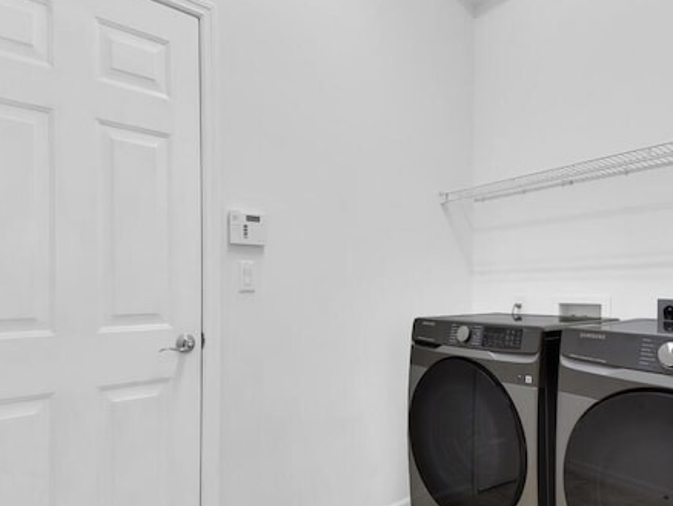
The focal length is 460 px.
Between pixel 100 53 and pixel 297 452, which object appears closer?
pixel 100 53

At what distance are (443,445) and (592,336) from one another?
29.6 inches

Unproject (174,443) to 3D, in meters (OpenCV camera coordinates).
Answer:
(-0.53, 0.63, 1.52)

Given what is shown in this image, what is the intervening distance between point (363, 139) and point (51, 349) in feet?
4.63

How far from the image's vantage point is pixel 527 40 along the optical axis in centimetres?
233

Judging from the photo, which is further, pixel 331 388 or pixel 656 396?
pixel 331 388

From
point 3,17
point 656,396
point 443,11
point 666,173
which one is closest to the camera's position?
point 656,396

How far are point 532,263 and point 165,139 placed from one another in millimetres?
1700

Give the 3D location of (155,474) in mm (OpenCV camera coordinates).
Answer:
(-581, 720, 1478)

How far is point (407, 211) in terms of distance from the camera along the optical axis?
87.3 inches

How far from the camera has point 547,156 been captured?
2193mm

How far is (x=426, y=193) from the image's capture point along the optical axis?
230cm

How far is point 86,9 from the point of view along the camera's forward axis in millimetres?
1458

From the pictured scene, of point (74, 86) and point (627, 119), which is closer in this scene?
point (74, 86)

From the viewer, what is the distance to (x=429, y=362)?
1784mm

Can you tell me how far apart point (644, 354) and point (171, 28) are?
1.73 m

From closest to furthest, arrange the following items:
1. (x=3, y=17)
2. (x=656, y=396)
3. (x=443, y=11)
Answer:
(x=656, y=396)
(x=3, y=17)
(x=443, y=11)

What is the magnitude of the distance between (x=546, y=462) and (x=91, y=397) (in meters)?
1.43

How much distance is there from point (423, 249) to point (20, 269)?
161cm

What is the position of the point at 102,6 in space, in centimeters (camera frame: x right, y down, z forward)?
(-69, -72, 148)

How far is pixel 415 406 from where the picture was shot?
72.0 inches

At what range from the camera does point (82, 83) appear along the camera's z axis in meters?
1.43

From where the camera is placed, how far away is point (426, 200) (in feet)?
7.53
